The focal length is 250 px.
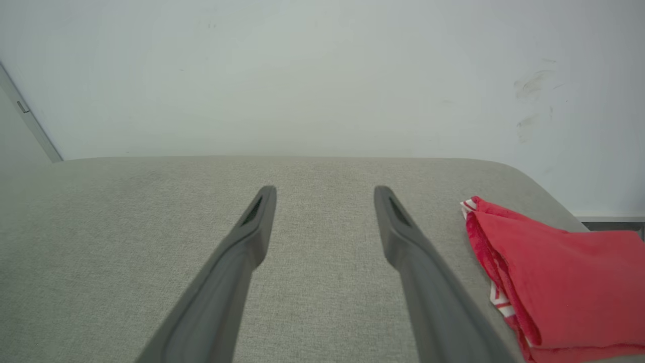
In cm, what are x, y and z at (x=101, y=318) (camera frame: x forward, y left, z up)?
(23.3, 21.9, -13.9)

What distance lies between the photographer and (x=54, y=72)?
25.15 inches

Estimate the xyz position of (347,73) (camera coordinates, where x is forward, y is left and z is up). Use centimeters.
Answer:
(57.4, -6.2, 24.6)

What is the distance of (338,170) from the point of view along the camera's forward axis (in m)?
0.46

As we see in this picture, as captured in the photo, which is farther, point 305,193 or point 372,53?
point 372,53

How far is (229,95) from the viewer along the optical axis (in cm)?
62.6

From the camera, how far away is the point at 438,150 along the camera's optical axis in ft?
2.15

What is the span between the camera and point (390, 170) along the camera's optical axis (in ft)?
1.48

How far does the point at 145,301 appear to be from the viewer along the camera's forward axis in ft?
0.81

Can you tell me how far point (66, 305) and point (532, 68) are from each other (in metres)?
0.88

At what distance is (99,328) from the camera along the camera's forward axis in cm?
22.6

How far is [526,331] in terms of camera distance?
0.647 feet

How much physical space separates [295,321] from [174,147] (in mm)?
686

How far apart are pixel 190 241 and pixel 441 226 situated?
0.32 m

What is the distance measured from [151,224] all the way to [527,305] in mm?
436

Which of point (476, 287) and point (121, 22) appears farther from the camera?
point (121, 22)

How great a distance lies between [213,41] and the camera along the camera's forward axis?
1.853 ft

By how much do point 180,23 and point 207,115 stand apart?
0.707 feet

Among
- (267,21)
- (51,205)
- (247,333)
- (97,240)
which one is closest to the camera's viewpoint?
(247,333)

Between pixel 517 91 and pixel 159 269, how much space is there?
76.6 cm

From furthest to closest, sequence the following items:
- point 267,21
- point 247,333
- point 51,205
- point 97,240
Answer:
point 267,21, point 51,205, point 97,240, point 247,333

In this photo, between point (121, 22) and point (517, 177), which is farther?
point (121, 22)

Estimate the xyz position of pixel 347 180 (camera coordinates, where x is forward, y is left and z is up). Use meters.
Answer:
(0.420, -0.045, -0.002)
